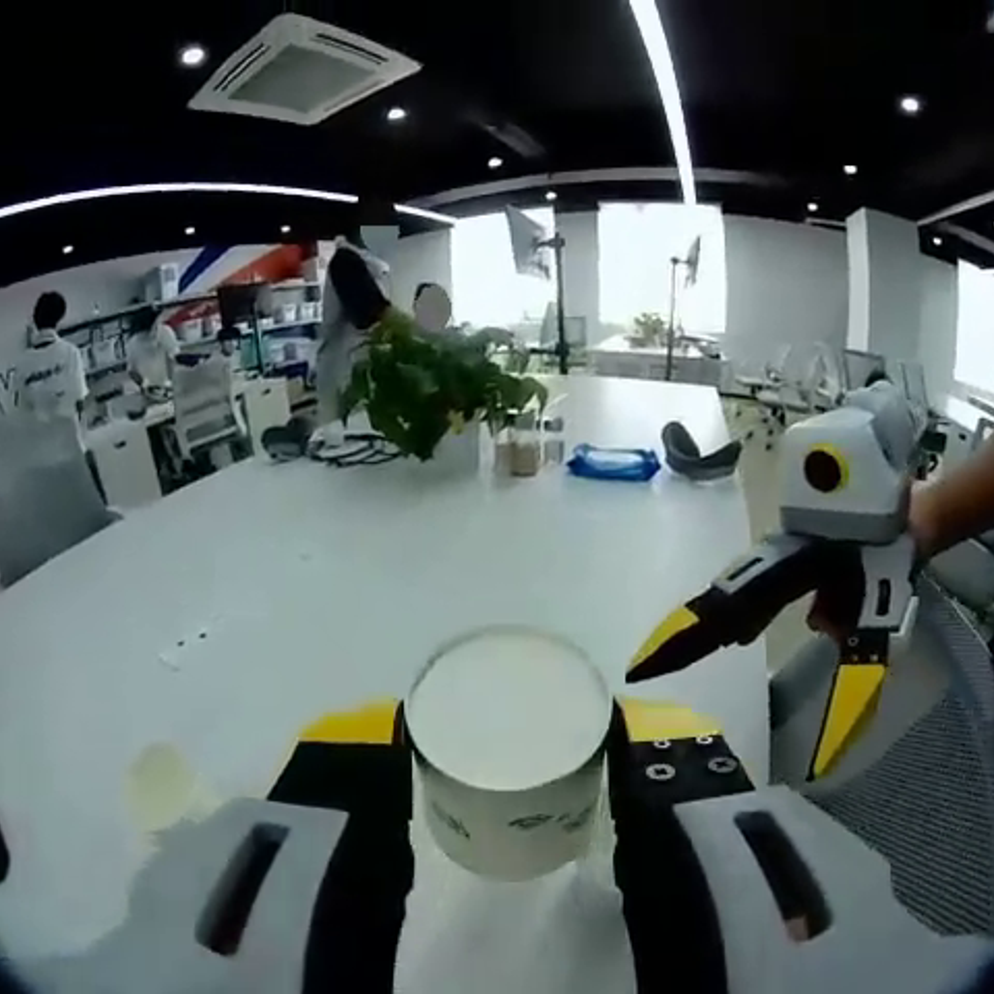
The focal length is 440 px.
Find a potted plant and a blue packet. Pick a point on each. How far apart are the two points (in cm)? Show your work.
Potted plant: at (421, 384), depth ≈ 72.1 cm
Blue packet: at (614, 464), depth ≈ 82.4 cm
Difference in the image plane ≈ 37.6 cm
Depth difference = 82.4 − 72.1 = 10.3 cm
Distance = √(difference in the image plane² + depth difference²) = √(37.6² + 10.3²) = 39.0 cm
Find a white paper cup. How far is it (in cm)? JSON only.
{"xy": [510, 750], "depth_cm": 8.6}
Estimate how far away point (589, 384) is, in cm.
180.5
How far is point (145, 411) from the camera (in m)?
2.35
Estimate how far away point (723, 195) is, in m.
4.08
